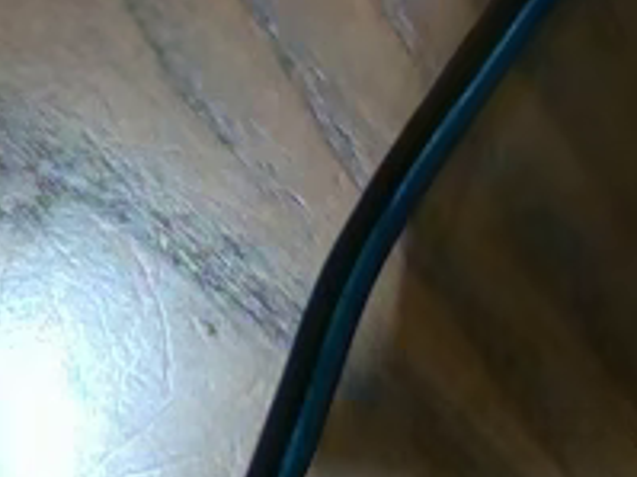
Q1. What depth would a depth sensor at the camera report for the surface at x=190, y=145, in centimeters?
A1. Its depth is about 10.8 centimeters.

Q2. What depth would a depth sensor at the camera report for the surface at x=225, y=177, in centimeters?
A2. Its depth is about 10.8 centimeters.

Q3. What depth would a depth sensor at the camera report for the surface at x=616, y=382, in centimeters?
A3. Its depth is about 11.0 centimeters.

